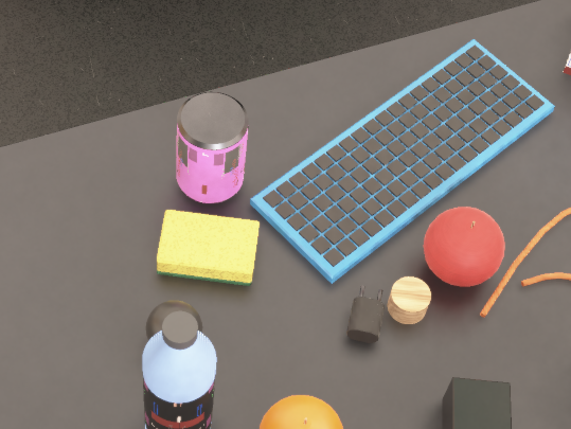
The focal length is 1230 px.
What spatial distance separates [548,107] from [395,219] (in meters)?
0.246

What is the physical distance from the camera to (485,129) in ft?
4.614

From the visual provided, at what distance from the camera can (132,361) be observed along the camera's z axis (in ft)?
4.041

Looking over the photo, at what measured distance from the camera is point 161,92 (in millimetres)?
2392

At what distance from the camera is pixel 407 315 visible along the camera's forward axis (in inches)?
49.75

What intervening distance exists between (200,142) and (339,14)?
134.7 centimetres

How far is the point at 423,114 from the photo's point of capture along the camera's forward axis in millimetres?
1407

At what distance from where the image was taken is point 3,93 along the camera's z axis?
7.744 feet

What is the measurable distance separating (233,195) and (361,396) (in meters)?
0.266

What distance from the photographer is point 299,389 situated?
123.1cm

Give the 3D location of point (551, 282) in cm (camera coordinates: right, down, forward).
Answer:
(28.4, 7.3, 132.2)

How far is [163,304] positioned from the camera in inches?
47.77

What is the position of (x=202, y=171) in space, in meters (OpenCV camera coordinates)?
(-0.086, -0.045, 1.283)

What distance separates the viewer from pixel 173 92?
2395mm

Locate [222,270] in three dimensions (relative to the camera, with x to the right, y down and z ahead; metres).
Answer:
(-0.064, 0.058, 1.266)

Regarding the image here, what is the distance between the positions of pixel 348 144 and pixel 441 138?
107 mm
